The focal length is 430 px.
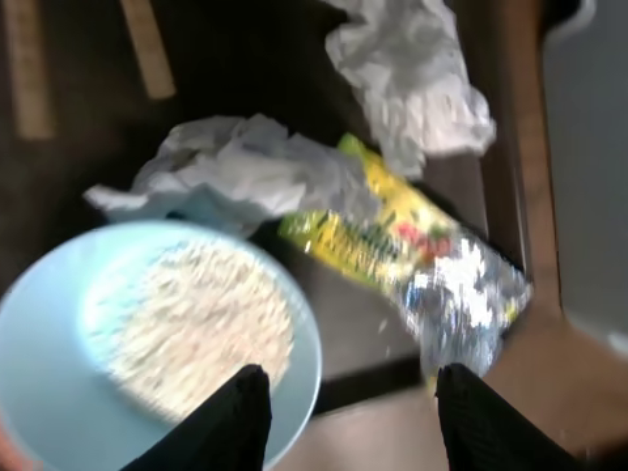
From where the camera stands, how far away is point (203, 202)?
0.549 ft

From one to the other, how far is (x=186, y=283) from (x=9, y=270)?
78 millimetres

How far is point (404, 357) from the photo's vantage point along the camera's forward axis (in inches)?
8.93

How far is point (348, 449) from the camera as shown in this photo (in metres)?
0.240

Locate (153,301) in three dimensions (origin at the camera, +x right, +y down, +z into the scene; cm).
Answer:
(-7.0, 2.9, 19.4)

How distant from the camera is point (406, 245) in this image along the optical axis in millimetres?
197

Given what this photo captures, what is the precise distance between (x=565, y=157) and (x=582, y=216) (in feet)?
0.100

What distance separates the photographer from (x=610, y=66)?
16.3cm

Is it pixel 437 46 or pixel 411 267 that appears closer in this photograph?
pixel 437 46

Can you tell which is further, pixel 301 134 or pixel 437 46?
pixel 301 134

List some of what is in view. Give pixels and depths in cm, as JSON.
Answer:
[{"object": "yellow-green snack wrapper", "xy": [412, 255], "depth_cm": 19.9}, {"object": "white bowl", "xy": [33, 380], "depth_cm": 17.4}]

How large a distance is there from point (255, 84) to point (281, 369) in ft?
0.427

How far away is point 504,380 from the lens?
24.1 centimetres

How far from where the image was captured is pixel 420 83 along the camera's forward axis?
158 millimetres

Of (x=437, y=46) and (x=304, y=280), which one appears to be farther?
(x=304, y=280)

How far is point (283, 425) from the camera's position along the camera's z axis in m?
0.186

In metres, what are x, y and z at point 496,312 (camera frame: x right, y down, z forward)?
(0.093, 0.039, 0.209)

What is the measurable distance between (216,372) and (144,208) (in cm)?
8.6
